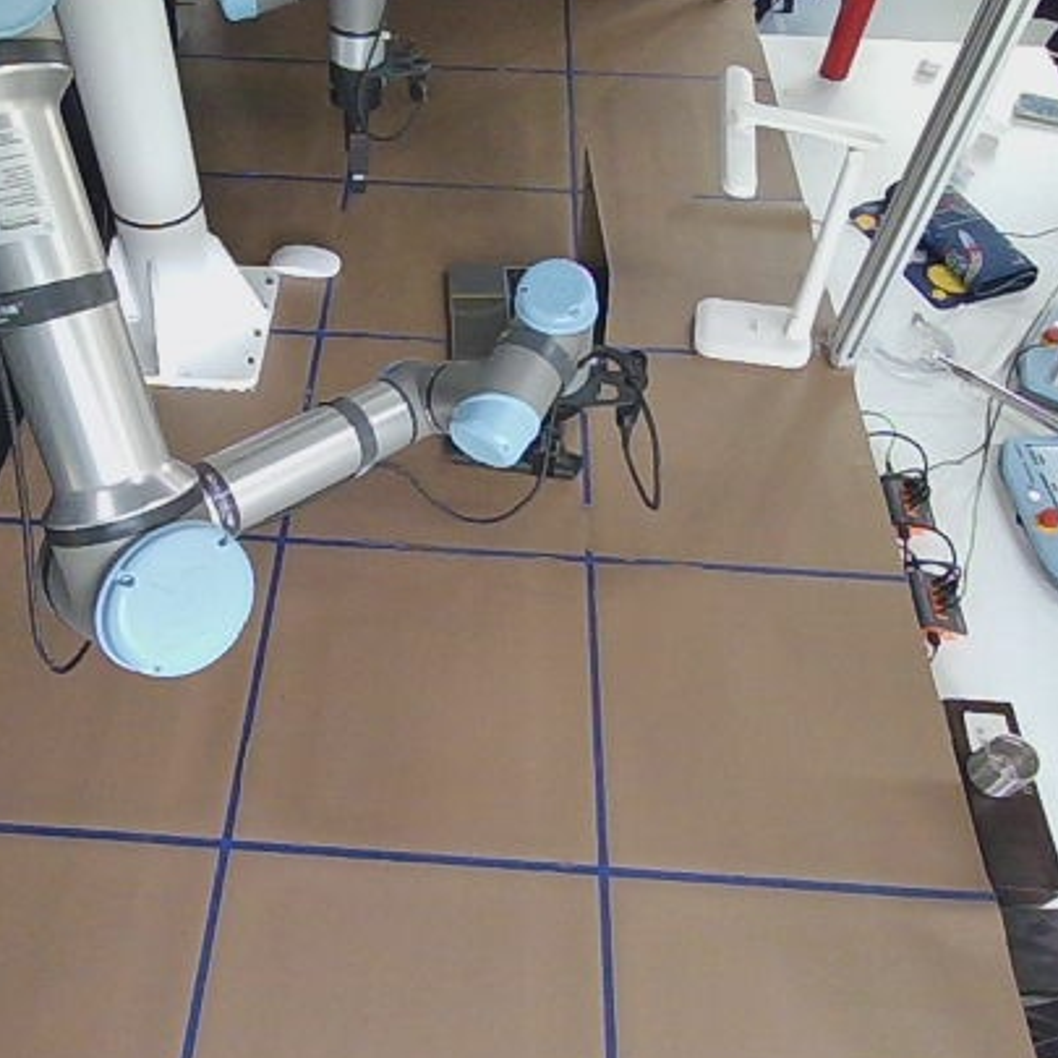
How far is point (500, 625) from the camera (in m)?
1.180
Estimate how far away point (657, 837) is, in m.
1.030
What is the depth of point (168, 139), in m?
1.190
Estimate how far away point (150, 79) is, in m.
1.124
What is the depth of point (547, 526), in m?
1.269
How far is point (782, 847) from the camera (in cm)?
102.5
